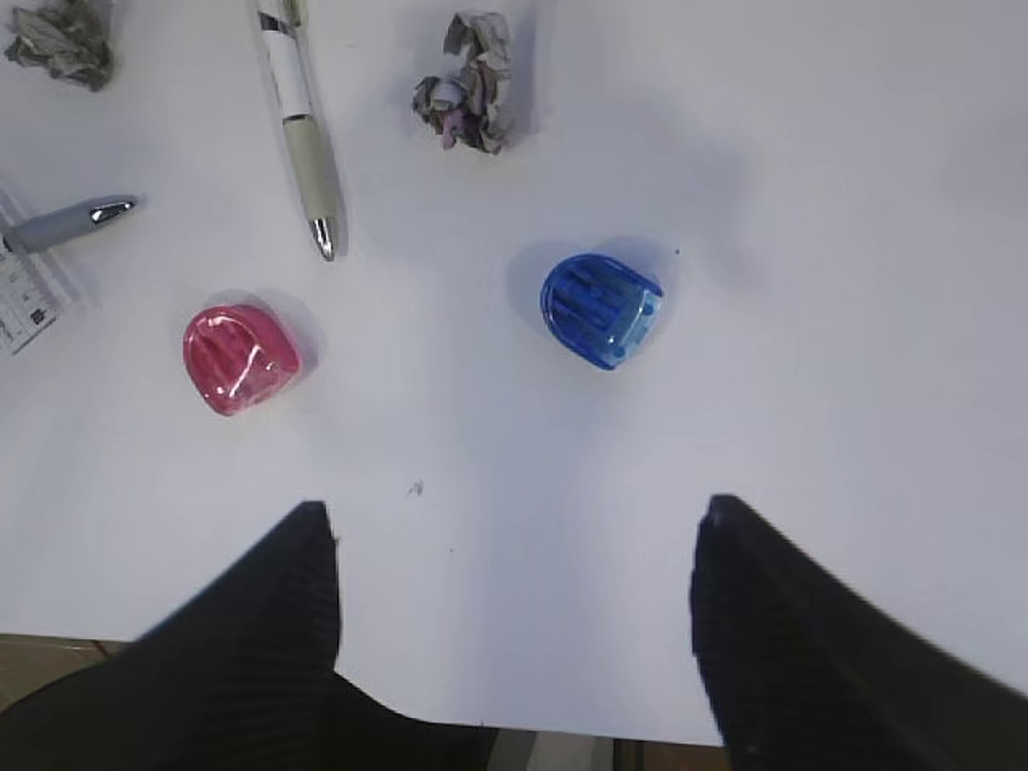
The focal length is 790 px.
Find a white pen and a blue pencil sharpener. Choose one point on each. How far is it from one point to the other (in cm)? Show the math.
White pen: pixel (312, 164), depth ≈ 30.0 cm
Blue pencil sharpener: pixel (598, 304), depth ≈ 28.1 cm
Difference across the image ≈ 12.0 cm
Depth difference = 30.0 - 28.1 = 1.9 cm
Straight-line distance = √(difference across the image² + depth difference²) = √(12.0² + 1.9²) = 12.1 cm
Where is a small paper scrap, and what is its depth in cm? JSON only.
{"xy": [458, 103], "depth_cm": 27.7}
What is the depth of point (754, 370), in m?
0.289
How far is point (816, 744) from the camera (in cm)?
7.6
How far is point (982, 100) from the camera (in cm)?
26.7
